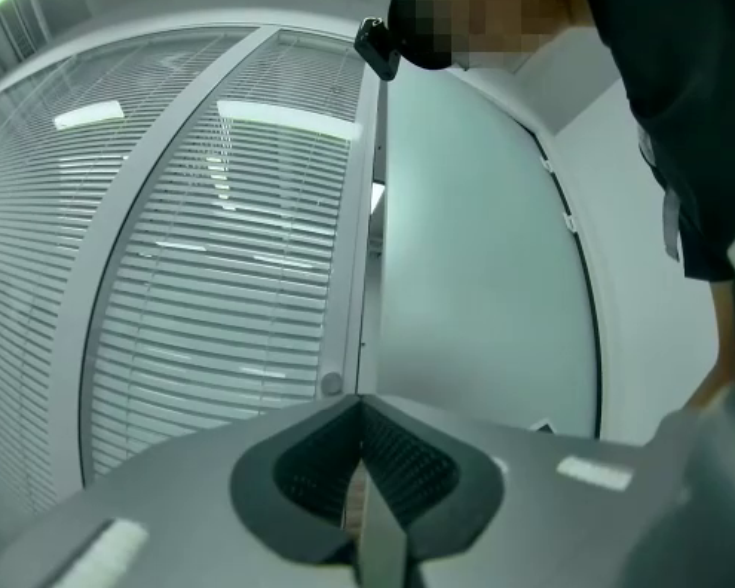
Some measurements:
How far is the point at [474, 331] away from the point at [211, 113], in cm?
Looks like 76.9cm.
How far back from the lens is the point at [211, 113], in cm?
Roughly 37.0cm.
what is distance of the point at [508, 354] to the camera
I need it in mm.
Depth: 438mm.
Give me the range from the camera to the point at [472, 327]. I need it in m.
The point at [472, 327] sits about 0.428m away.
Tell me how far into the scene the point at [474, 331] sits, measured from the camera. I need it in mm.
Its depth is about 427mm.
